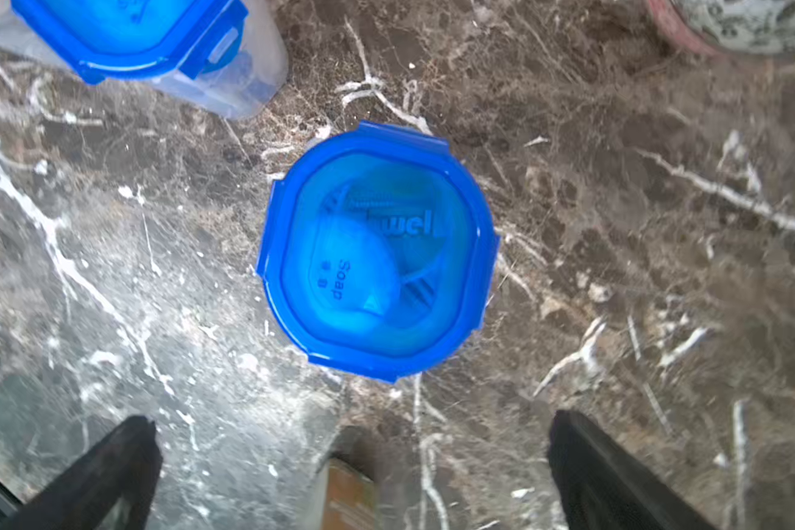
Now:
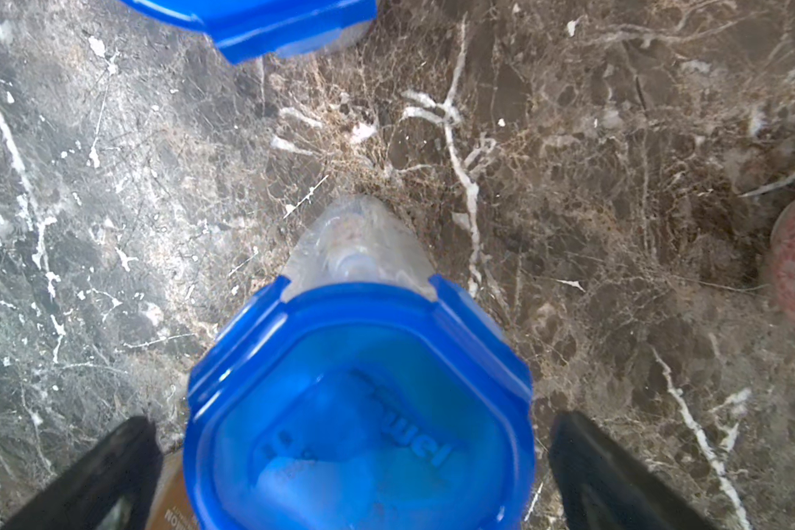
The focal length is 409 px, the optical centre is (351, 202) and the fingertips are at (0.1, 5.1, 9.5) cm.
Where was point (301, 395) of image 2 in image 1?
[318, 229]
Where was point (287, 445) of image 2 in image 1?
[329, 269]
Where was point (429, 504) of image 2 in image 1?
[438, 259]
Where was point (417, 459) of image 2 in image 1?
[415, 236]
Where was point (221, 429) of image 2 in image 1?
[283, 279]
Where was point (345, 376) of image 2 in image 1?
[343, 210]
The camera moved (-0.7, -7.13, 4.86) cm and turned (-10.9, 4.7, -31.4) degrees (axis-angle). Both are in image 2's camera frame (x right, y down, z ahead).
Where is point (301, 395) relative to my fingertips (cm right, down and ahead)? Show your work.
Same point in image 1: (318, 229)
Lens distortion: small
Corrected for the turn = (318, 229) rotated by (10.9, -4.7, 31.4) degrees = (297, 124)
Disparity in y = 124 - 395 = -271 px
Pixels from centre = 124 - 202 = -78 px
Depth = (focal length * move down - pixels from centre * move ahead) / disparity = (409 * (-7.13) - (-78) * 4.86) / (-271) = (-2916.17 - (-379.08)) / (-271) = -2537.09 / (-271) = 9.4 cm
Right of the camera ~ -1.2 cm
Down from the camera ~ 4.1 cm
From the fingertips = (right, down, depth) - fingertips = (-1.2, 4.1, 9.4) - (0.1, 5.1, 9.5) = (-1.3, -1.0, -0.1) cm
Between the fingers? yes
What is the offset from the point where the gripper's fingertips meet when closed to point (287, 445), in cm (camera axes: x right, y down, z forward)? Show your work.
Same point in image 1: (329, 269)
Lens distortion: small
Corrected for the turn = (329, 269) rotated by (10.9, -4.7, 31.4) degrees = (286, 164)
Disparity in y = 164 - 445 = -281 px
Pixels from centre = 164 - 202 = -38 px
Depth = (focal length * move down - pixels from centre * move ahead) / disparity = (409 * (-7.13) - (-38) * 4.86) / (-281) = (-2916.17 - (-184.68)) / (-281) = -2731.49 / (-281) = 9.7 cm
Right of the camera ~ -1.5 cm
Down from the camera ~ 5.4 cm
From the fingertips = (right, down, depth) - fingertips = (-1.5, 5.4, 9.7) - (0.1, 5.1, 9.5) = (-1.6, 0.3, 0.2) cm
Between the fingers? yes
